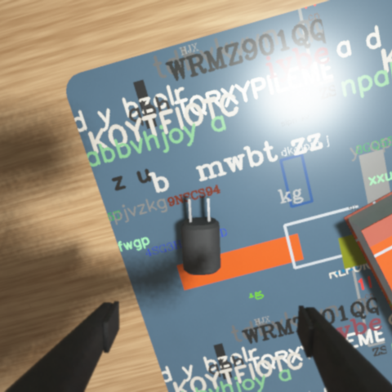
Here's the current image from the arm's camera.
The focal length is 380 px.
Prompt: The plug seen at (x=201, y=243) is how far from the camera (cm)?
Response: Roughly 25 cm.

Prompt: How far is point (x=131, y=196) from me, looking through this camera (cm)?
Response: Somewhere near 27 cm.

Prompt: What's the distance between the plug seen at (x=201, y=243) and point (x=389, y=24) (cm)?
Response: Roughly 19 cm.

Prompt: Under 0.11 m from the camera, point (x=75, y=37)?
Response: no

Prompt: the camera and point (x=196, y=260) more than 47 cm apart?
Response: no

